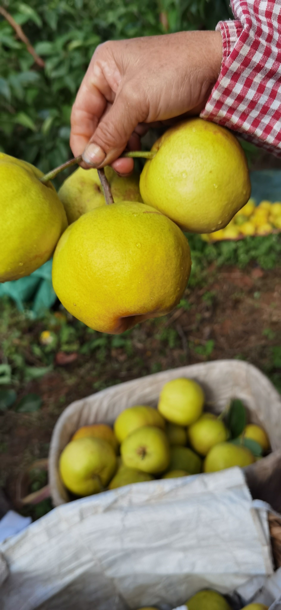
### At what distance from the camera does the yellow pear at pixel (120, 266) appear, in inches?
Roughly 13.6 in

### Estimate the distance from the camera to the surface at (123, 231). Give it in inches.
Roughly 13.6 in

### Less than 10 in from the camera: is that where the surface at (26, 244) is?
No

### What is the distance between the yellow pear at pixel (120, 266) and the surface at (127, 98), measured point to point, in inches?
Roughly 5.3 in

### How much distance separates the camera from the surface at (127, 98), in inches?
Roughly 15.7 in

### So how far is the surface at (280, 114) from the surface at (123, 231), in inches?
Roughly 6.5 in

